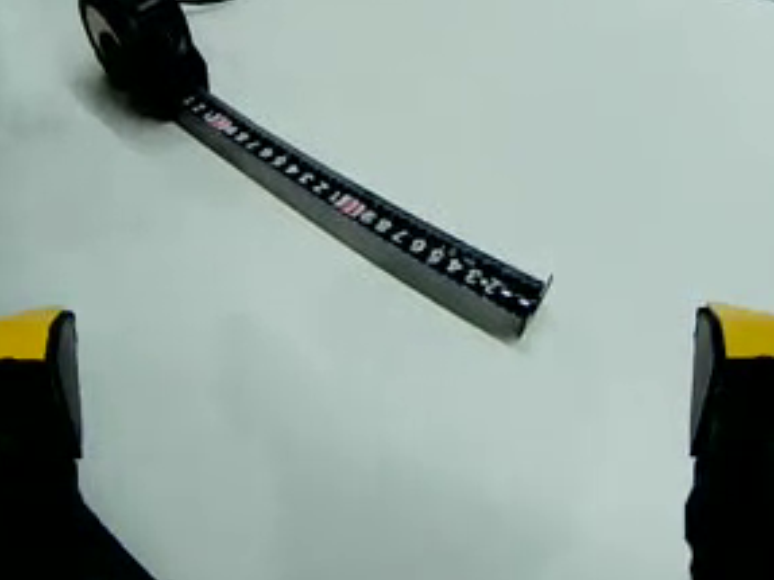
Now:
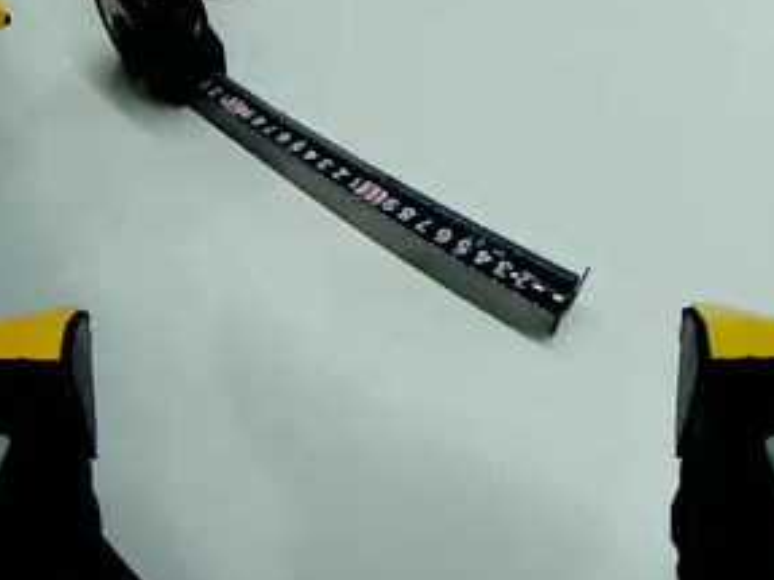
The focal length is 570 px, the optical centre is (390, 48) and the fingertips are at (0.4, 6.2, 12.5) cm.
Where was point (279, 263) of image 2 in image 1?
[263, 271]
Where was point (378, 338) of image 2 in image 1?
[358, 341]
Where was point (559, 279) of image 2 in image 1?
[524, 285]
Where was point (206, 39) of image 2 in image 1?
[190, 57]
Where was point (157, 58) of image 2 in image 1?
[143, 75]
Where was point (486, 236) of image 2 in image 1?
[458, 246]
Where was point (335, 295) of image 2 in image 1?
[316, 303]
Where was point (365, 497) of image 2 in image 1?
[347, 490]
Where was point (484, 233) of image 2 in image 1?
[455, 243]
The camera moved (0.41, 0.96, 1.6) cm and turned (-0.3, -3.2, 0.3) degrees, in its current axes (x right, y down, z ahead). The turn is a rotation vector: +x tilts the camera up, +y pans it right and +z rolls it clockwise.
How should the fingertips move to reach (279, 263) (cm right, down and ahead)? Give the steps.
Same point in image 1: (263, 271)
Lens distortion: too large to triangulate
Depth by eye ≈ 23.6 cm
Right of the camera ≈ -4.9 cm
Down from the camera ≈ 9.5 cm
Offset = (right, down, depth) − fingertips = (-4.9, 9.5, 23.6) − (0.4, 6.2, 12.5) = (-5.3, 3.3, 11.1) cm
Between the fingers? no
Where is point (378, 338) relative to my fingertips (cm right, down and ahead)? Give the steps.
Same point in image 1: (358, 341)
Lens distortion: too large to triangulate
Depth by eye ≈ 20.6 cm
Right of the camera ≈ -0.4 cm
Down from the camera ≈ 11.5 cm
Offset = (right, down, depth) − fingertips = (-0.4, 11.5, 20.6) − (0.4, 6.2, 12.5) = (-0.8, 5.3, 8.1) cm
Between the fingers? no
